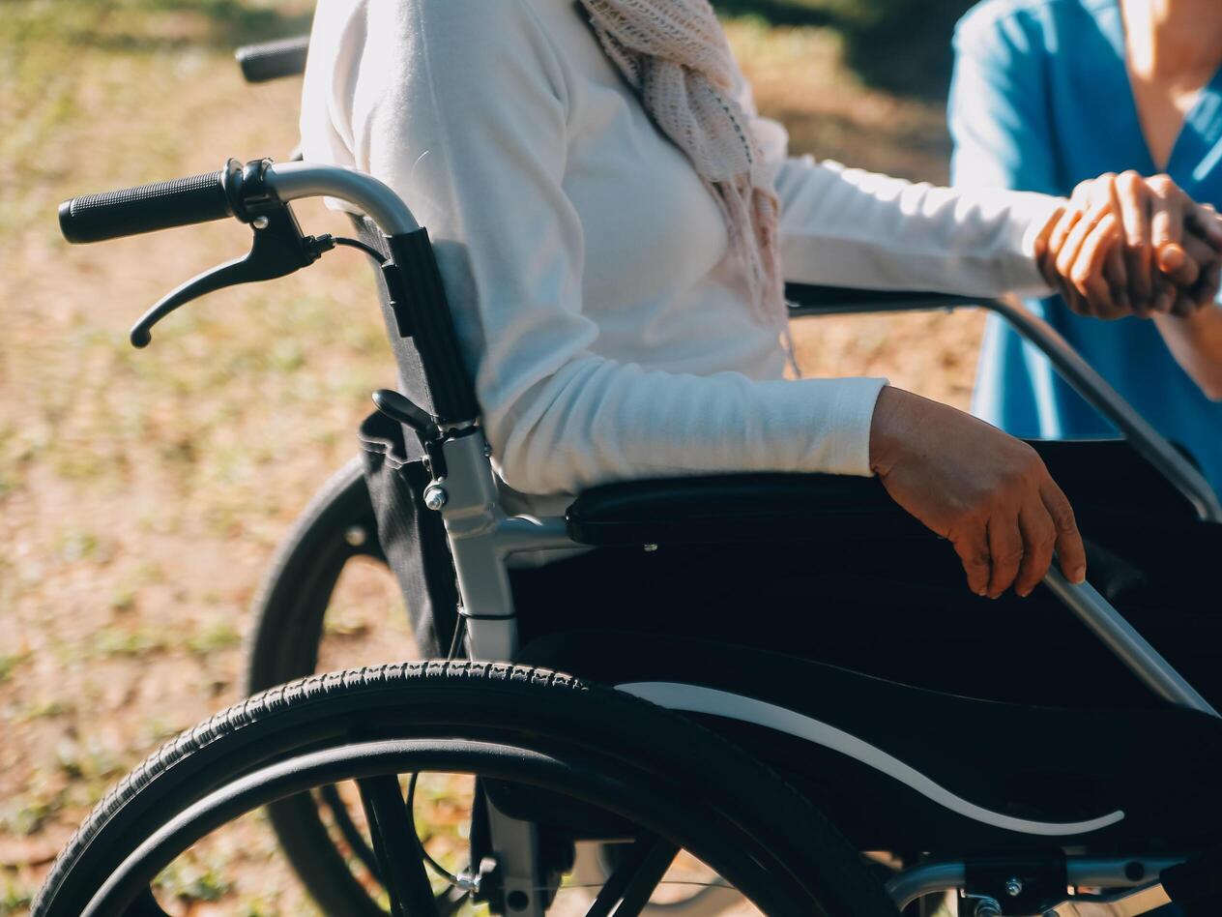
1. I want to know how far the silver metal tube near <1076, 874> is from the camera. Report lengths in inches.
48.1
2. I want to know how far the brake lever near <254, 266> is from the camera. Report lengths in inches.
46.8
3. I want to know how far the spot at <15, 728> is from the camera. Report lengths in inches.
79.1
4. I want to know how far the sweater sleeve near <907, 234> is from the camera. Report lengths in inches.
61.3
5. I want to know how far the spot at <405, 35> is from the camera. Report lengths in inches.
46.2
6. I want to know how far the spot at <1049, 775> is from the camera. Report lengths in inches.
48.2
